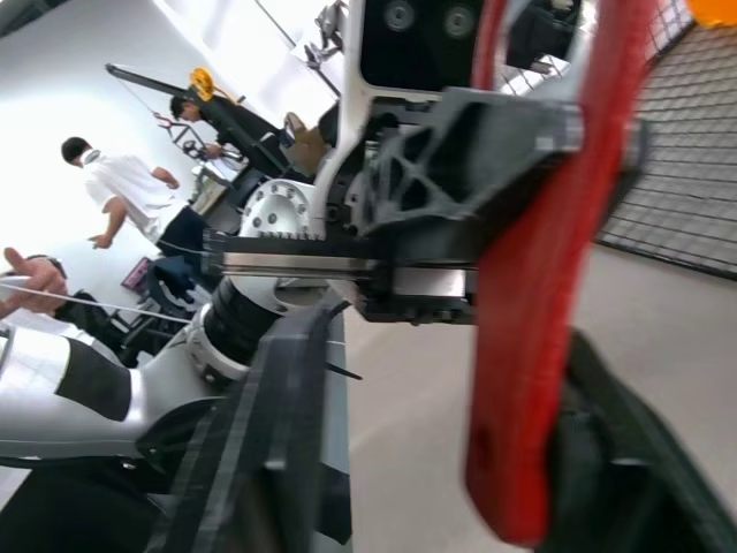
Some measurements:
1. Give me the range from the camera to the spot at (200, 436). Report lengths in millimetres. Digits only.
65
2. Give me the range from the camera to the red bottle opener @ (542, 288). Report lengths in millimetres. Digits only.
57
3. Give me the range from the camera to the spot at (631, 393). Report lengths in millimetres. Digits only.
73
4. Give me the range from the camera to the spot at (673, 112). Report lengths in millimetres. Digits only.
288
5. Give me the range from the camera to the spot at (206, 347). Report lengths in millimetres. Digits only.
281
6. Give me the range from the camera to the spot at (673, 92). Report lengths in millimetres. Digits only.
302
